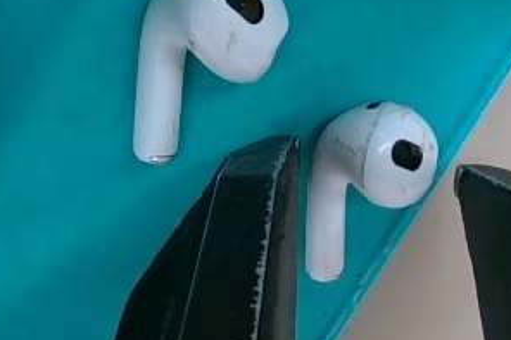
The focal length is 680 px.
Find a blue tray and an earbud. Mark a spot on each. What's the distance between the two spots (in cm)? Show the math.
Blue tray: pixel (14, 299), depth ≈ 10.7 cm
Earbud: pixel (366, 168), depth ≈ 9.5 cm
Gap in the image plane ≈ 5.9 cm
Depth gap = 10.7 − 9.5 = 1.2 cm
Total distance = √(gap in the image plane² + depth gap²) = √(5.9² + 1.2²) = 6.0 cm
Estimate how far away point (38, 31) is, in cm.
9.4
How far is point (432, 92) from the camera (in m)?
0.11
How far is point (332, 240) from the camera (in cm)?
10.5
